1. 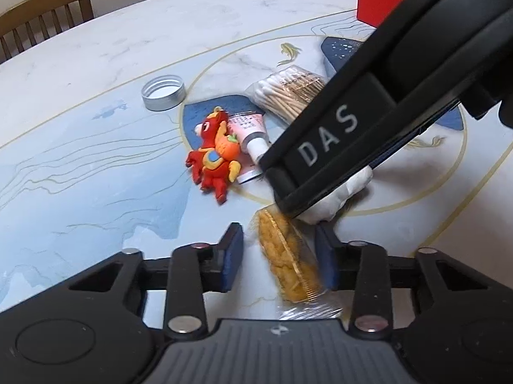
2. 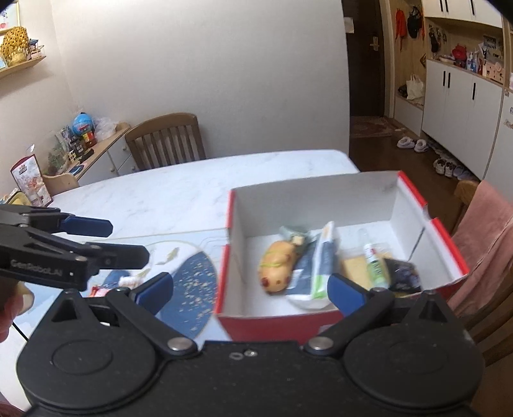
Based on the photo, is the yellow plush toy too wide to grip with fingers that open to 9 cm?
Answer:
no
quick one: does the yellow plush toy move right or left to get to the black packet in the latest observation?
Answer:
right
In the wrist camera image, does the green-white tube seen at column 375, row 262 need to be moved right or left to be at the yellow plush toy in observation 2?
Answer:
left
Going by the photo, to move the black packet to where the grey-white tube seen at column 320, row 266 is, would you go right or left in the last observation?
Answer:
left
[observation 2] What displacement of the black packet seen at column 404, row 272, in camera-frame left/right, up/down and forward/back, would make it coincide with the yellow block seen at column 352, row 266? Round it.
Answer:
left 5 cm, up 0 cm, forward 7 cm
